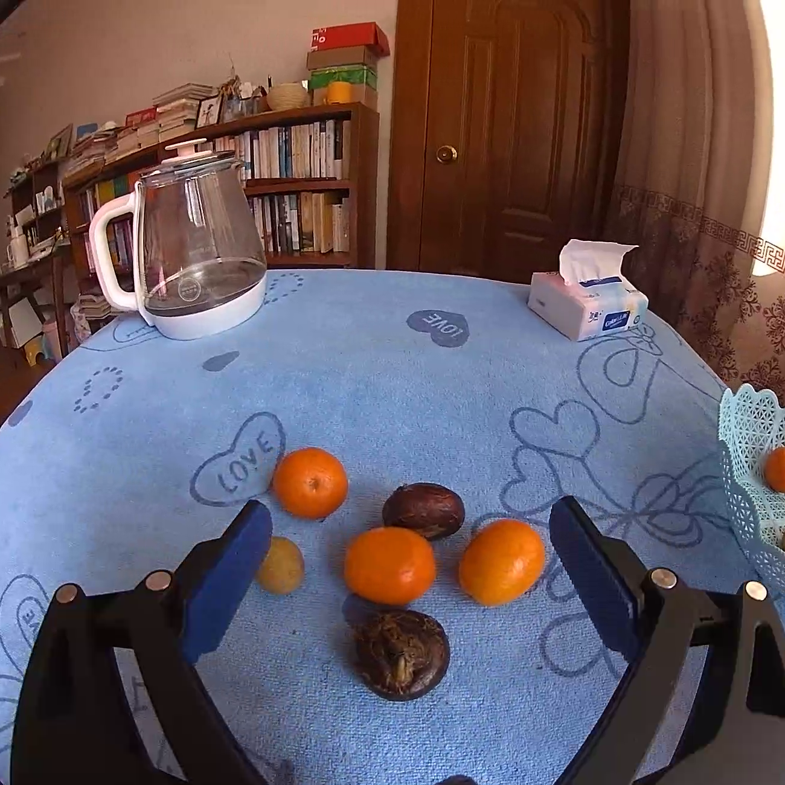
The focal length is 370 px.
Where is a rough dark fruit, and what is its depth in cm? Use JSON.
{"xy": [401, 651], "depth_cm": 12.0}
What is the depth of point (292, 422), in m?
0.252
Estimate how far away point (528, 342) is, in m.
0.356
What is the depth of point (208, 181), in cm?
28.4
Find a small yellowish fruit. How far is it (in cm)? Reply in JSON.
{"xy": [281, 564], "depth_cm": 15.1}
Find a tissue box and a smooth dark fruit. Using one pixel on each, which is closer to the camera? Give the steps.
Tissue box: pixel (590, 302), depth ≈ 34.7 cm
Smooth dark fruit: pixel (424, 511), depth ≈ 16.8 cm
Comparison: 16.8 < 34.7
Closer: smooth dark fruit
